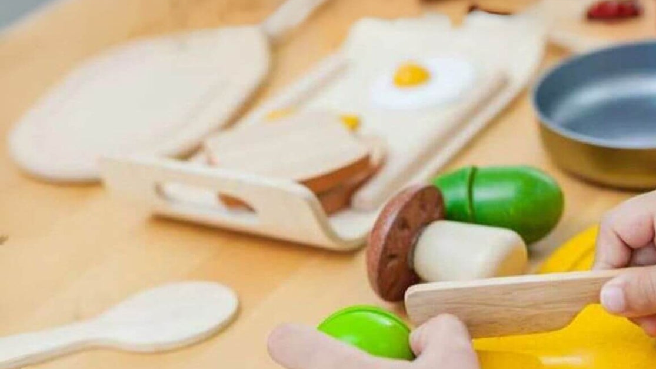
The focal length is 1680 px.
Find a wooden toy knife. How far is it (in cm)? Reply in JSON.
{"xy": [508, 302], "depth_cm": 57.2}
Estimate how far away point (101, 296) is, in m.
0.665
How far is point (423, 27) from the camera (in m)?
0.824
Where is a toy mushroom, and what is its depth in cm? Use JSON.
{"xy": [435, 245], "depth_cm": 61.2}
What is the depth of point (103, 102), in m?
0.788
